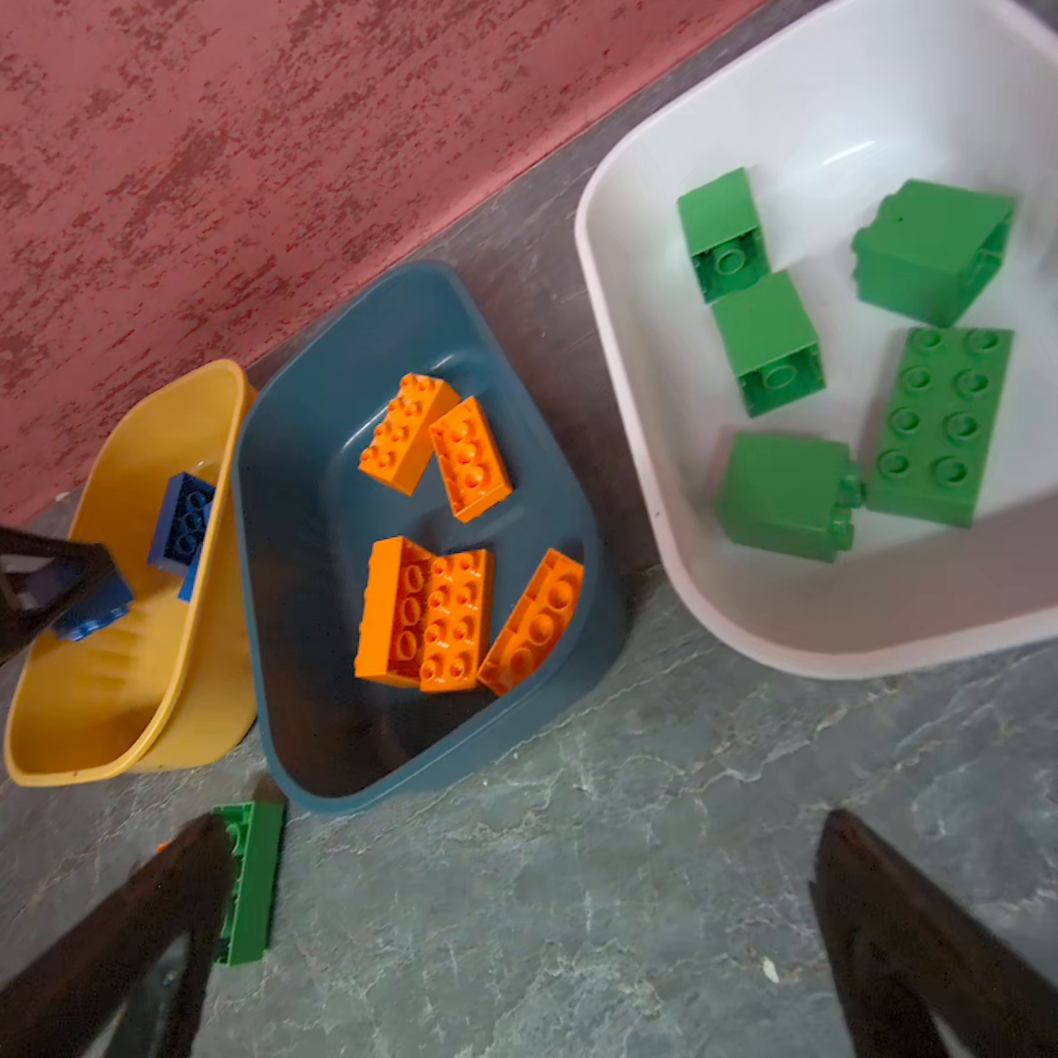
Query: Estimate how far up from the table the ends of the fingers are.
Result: approximately 14.9 cm
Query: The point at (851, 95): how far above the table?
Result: approximately 3.3 cm
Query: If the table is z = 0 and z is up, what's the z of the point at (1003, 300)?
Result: approximately 0.0 cm
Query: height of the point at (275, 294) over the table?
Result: approximately 1.7 cm
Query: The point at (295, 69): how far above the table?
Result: approximately 12.0 cm
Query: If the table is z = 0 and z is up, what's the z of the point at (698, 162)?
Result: approximately 3.9 cm
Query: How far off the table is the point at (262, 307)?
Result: approximately 1.5 cm
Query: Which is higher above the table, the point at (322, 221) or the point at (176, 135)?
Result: the point at (176, 135)
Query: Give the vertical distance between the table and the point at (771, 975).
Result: approximately 0.0 cm
